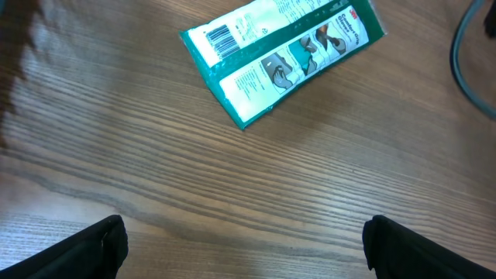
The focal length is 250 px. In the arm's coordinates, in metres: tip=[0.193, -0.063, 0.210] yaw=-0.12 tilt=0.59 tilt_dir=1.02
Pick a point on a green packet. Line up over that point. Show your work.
Green packet: at (271, 43)
Going straight down, the gripper lands at: (198, 179)
Error right in the picture ≈ 0.087 m
Error up in the picture ≈ 0.177 m
Picture right, in the arm's axes = (cos(yaw), sin(yaw)) = (cos(-0.12), sin(-0.12)) = (0.993, -0.120)
Picture up, in the arm's axes = (-sin(yaw), cos(yaw)) = (0.120, 0.993)
Move = error right × picture right + error up × picture up = 0.087 × (0.993, -0.120) + 0.177 × (0.120, 0.993) = (0.108, 0.165) m
Target = tip + move = (0.193, -0.063) + (0.108, 0.165) = (0.301, 0.102) m
Distance to move = √(0.108² + 0.165²) = 0.197 m
Lined up before the move (within 0.02 m)? 0.197 ≥ 0.02, so no
